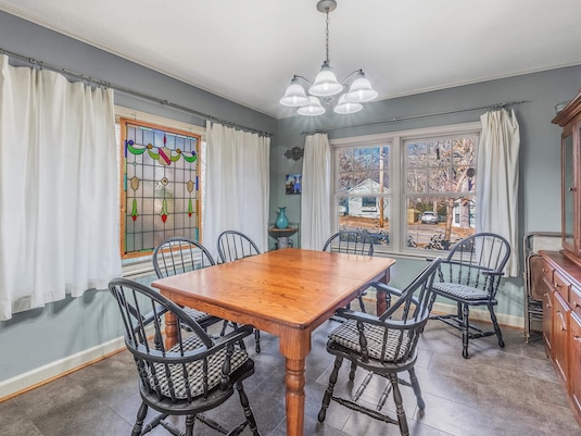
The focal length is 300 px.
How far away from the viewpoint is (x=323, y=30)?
2.22 meters

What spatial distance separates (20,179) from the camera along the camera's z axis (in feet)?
6.34

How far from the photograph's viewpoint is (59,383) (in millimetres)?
2127

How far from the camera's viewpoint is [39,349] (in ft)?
6.98

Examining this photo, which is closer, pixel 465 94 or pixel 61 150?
pixel 61 150

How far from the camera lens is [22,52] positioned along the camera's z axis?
1998mm

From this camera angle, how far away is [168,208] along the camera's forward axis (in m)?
3.11

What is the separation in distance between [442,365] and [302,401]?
61.1 inches

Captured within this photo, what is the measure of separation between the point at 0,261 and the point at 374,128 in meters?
3.73

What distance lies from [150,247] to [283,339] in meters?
2.14

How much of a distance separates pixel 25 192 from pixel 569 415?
3666 mm

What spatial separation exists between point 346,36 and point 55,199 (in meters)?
2.45

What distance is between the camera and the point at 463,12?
2.04 m

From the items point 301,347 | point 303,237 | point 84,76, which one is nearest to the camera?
point 301,347

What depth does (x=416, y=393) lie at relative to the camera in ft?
5.91

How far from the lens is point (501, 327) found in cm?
310

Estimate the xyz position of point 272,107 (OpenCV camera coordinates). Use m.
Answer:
(-0.25, -1.50, 4.05)

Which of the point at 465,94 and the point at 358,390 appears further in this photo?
the point at 465,94

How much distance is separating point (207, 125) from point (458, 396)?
326cm

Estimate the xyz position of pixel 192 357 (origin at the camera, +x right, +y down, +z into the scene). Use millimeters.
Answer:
(-390, 552, 1201)

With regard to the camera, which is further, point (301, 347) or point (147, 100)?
point (147, 100)

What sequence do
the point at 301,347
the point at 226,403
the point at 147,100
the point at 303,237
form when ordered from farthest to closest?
the point at 303,237 > the point at 147,100 > the point at 226,403 > the point at 301,347

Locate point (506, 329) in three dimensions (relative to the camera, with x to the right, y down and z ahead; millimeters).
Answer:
(2118, 1096, 3047)
